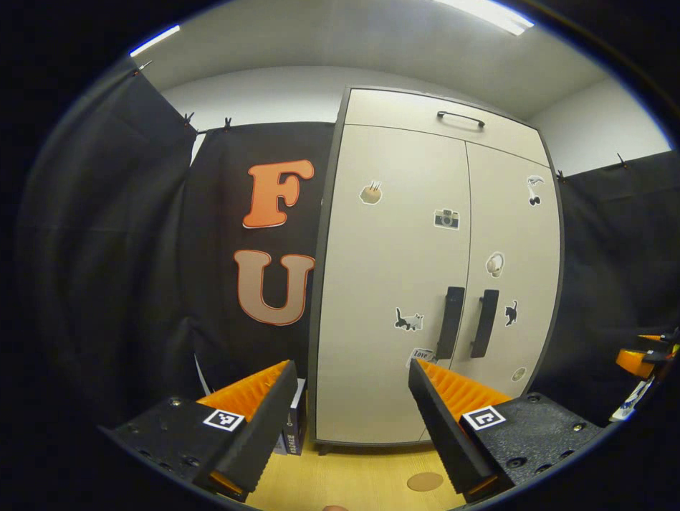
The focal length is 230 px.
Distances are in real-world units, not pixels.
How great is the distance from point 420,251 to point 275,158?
32.72 inches

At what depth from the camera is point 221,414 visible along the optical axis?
64mm

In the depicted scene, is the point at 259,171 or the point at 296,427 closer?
the point at 296,427

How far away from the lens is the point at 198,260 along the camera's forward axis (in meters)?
0.80

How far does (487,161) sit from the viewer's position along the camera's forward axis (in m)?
0.37

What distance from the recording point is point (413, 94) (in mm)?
407

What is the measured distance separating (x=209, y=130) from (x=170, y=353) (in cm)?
123.3

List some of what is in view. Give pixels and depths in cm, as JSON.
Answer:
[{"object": "tall pale cabinet", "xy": [400, 283], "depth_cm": 36.0}]

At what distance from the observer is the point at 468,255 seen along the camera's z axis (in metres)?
0.35

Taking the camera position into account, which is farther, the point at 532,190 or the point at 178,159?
the point at 178,159

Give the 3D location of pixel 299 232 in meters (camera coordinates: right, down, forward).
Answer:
(-0.151, -0.096, 0.848)

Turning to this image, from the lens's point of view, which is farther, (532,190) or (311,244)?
(311,244)

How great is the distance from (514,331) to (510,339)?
0.070ft

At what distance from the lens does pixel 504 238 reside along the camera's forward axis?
350mm

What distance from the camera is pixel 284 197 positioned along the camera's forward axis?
2.856 ft

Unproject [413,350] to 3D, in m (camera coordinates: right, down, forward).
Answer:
(0.124, 0.186, 0.349)

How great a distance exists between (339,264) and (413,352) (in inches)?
8.46

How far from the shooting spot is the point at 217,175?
2.890 feet
